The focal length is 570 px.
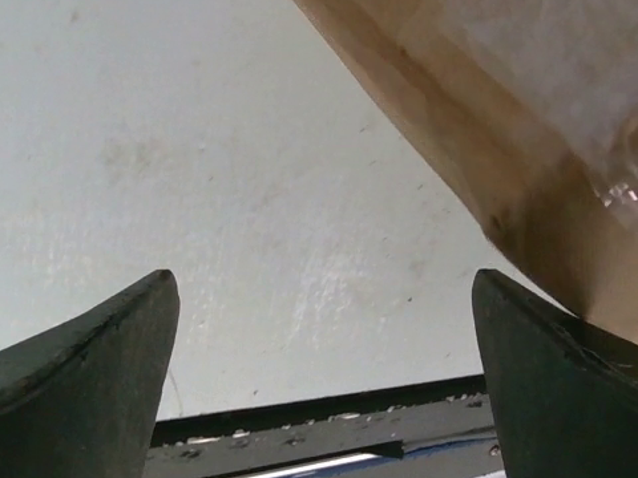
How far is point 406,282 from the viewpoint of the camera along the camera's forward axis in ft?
1.113

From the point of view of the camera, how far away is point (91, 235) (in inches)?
9.56

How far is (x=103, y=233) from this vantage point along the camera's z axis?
0.244 meters

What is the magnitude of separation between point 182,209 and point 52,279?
6.3 centimetres

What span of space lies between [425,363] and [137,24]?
29.0 centimetres

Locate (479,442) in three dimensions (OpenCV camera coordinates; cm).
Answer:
(13.7, 17.4, 49.2)

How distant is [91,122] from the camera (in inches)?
8.44

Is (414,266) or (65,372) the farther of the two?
(414,266)

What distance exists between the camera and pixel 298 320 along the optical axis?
32.2 centimetres

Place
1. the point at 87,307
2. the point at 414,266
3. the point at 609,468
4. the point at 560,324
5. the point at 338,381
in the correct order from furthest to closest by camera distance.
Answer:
the point at 338,381 > the point at 414,266 > the point at 87,307 > the point at 560,324 > the point at 609,468

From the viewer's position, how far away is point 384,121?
265 millimetres

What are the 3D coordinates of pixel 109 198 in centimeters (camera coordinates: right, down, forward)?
(-8.6, -1.7, 23.6)

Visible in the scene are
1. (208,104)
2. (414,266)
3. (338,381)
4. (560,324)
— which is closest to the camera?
(560,324)

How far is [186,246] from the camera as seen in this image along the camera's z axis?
0.265 metres

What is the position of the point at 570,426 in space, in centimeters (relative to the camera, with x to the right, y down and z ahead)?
(4.0, 3.0, 9.0)

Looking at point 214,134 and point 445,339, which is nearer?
point 214,134

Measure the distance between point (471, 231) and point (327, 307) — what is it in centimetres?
9.5

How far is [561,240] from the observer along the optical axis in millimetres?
124

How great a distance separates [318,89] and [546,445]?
178 millimetres

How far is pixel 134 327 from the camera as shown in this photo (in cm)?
11.9

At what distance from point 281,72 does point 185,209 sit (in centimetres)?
7.3

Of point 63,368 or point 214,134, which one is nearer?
point 63,368

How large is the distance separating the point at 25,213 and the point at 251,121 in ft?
0.316
